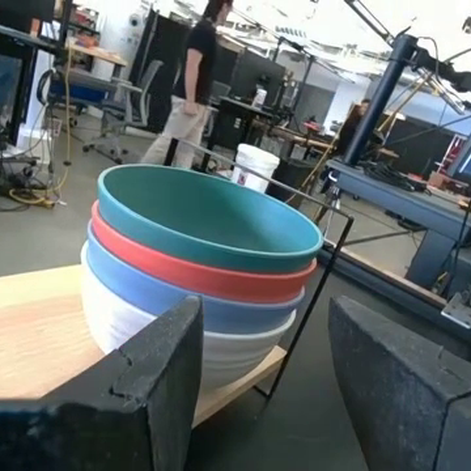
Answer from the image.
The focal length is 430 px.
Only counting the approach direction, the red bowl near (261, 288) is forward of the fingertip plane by 10.7cm.
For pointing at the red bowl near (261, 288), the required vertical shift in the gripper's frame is down.
